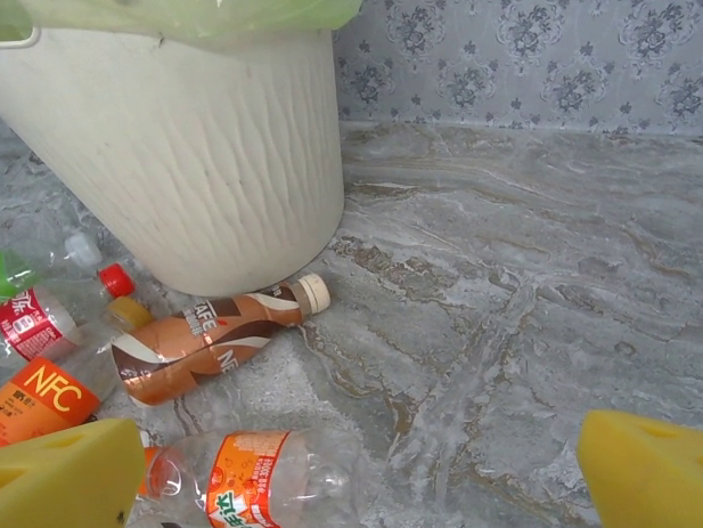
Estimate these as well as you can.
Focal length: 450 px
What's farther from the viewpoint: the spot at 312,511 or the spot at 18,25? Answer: The spot at 312,511.
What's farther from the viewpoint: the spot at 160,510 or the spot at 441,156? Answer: The spot at 441,156.
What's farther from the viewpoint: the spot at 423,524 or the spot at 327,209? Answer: The spot at 327,209.
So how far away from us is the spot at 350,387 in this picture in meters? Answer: 0.341 m.
